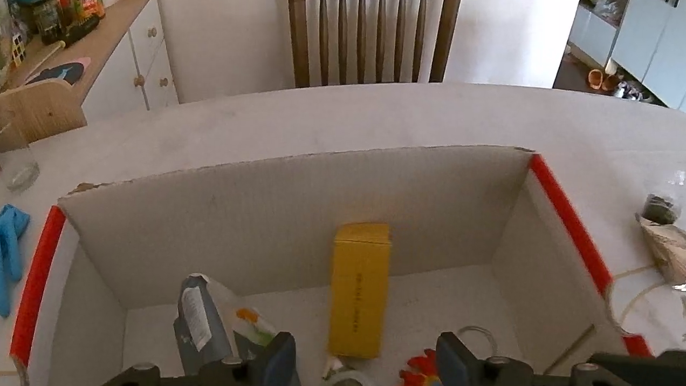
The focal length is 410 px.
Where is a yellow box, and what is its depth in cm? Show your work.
Position in the image: (359, 290)
Endpoints: (330, 288), (388, 292)
Size in pixels = √((388 − 330)² + (292 − 288)²) = 58 px
Physical size ≈ 3.0 cm
Distance from the camera = focal length × physical size / size in pixels = 410 × 3.0 / 58 = 21.2 cm
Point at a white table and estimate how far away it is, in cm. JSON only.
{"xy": [370, 117], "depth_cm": 40.3}
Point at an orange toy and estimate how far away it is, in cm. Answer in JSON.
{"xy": [422, 384], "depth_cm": 21.7}
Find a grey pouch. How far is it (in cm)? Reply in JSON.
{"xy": [198, 316], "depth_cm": 18.4}
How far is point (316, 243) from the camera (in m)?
0.239
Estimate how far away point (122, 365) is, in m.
0.220
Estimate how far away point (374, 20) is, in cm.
93.1
